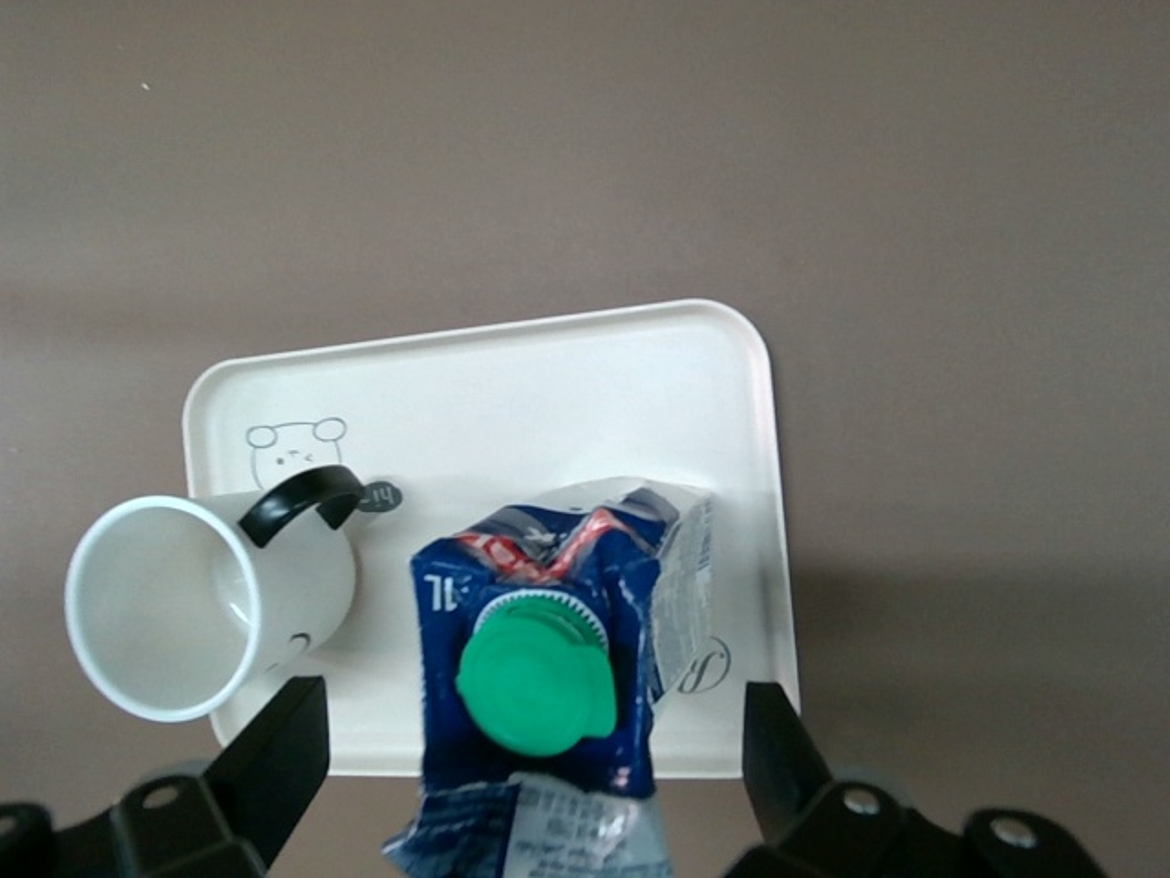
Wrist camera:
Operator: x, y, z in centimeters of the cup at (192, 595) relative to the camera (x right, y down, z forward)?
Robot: (-19.9, 7.7, 35.1)
